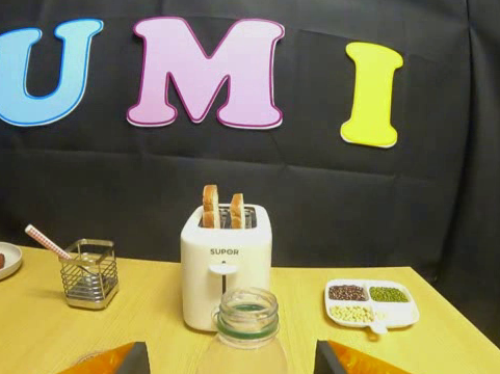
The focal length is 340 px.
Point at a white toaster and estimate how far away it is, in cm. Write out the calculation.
Pixel: (225, 254)
Edges: (181, 267), (270, 267)
Size in pixels = 270 - 181 = 89 px
Actual size ≈ 11.6 cm
Depth = focal length × actual size / size in pixels = 340 × 11.6 / 89 = 44.3 cm
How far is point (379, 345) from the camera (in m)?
0.405
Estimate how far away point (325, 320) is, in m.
0.482
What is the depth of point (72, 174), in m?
0.731
